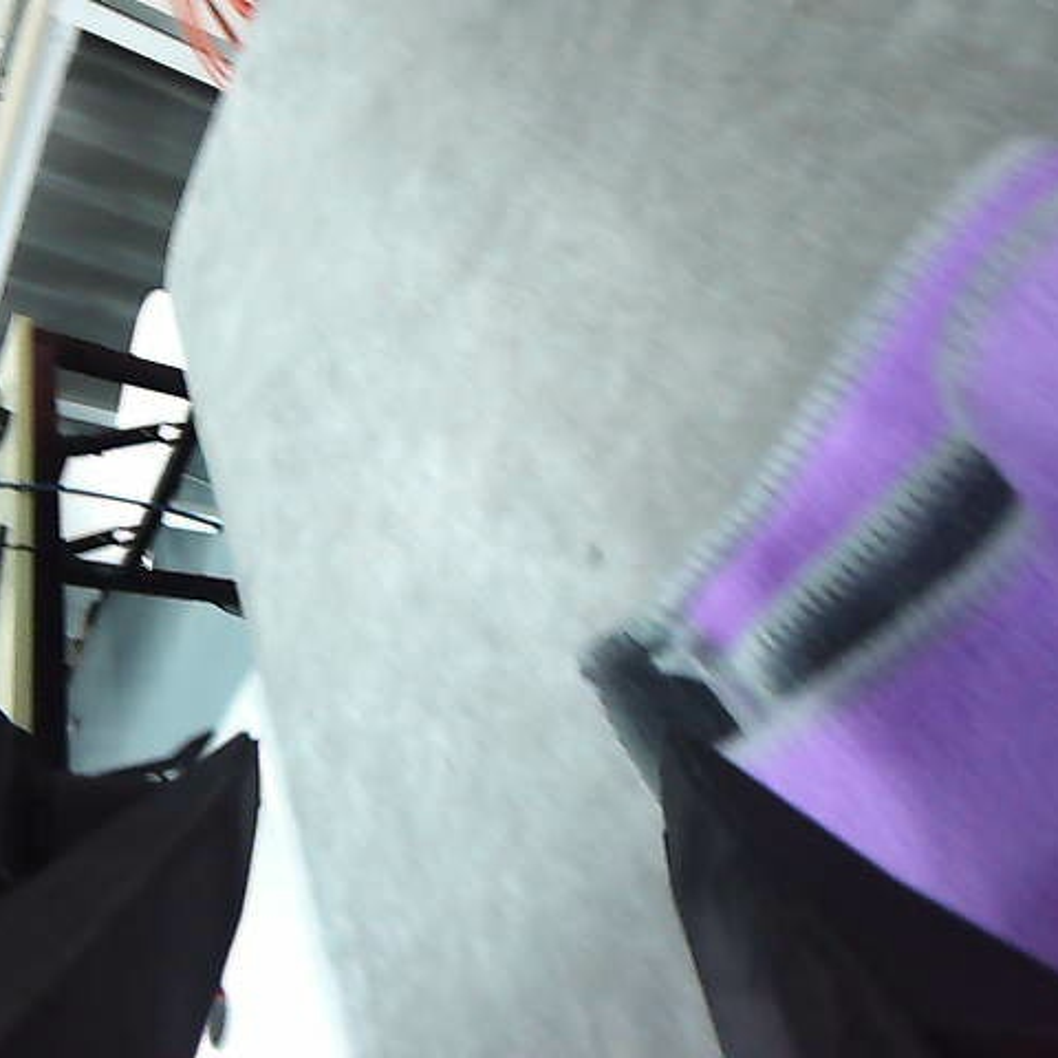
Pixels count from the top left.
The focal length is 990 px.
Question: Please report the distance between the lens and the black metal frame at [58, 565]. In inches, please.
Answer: 38.6 inches

